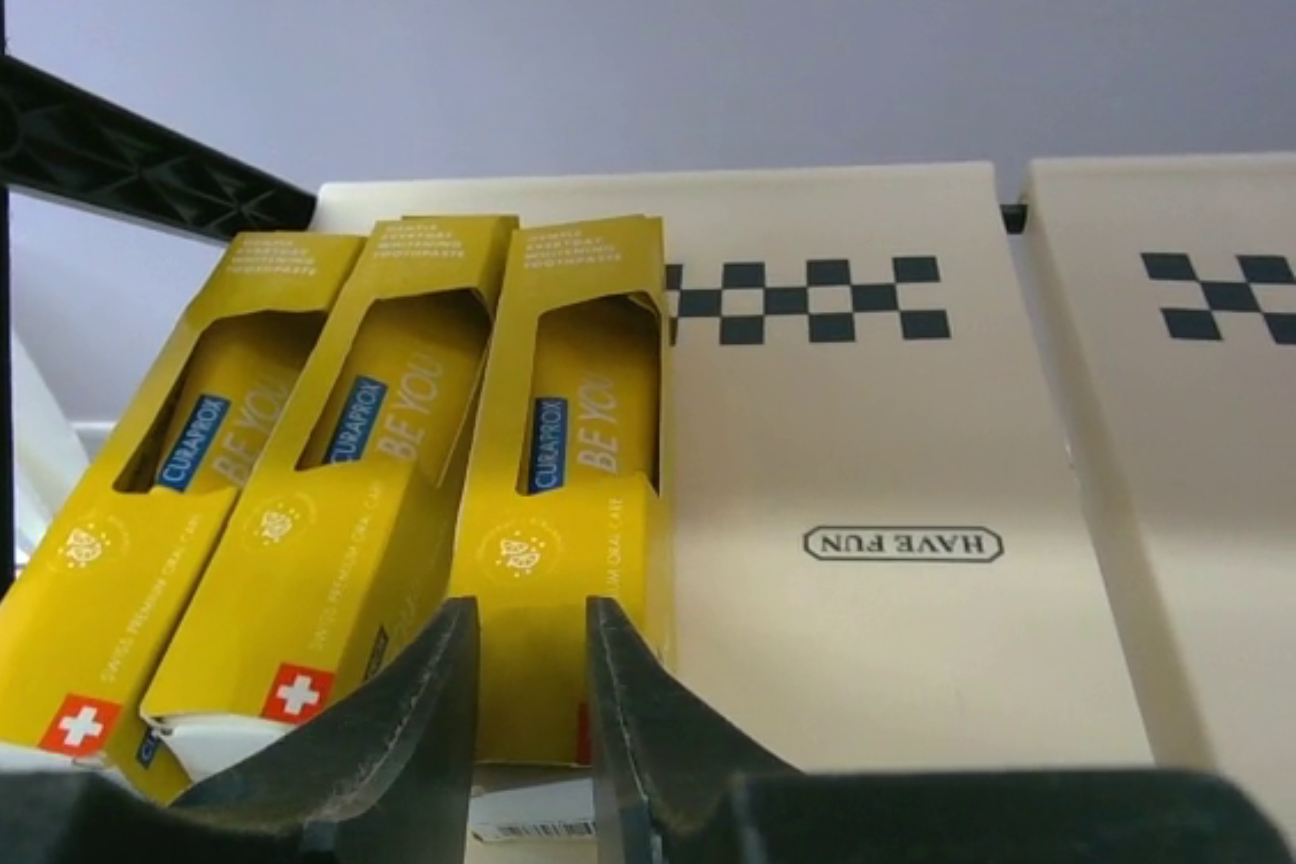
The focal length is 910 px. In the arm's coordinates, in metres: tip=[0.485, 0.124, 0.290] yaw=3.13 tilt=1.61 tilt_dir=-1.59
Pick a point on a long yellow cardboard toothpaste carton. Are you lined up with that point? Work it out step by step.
Long yellow cardboard toothpaste carton: pixel (42, 692)
Spot straight below the gripper: (538, 649)
Offset right in the image ≈ -0.085 m
Offset up in the image ≈ -0.006 m
Image right, in the arm's axes = (cos(yaw), sin(yaw)) = (cos(3.13), sin(3.13)) = (-1.000, 0.012)
Image up, in the arm's axes = (-sin(yaw), cos(yaw)) = (-0.012, -1.000)
Move = offset right × image right + offset up × image up = -0.085 × (-1.000, 0.012) + (-0.006) × (-0.012, -1.000) = (0.085, 0.005) m
Target = tip + move = (0.485, 0.124) + (0.085, 0.005) = (0.570, 0.129) m
Distance to move = √(0.085² + 0.005²) = 0.085 m
Lined up (within 0.02 m)? 0.085 ≥ 0.02, so no
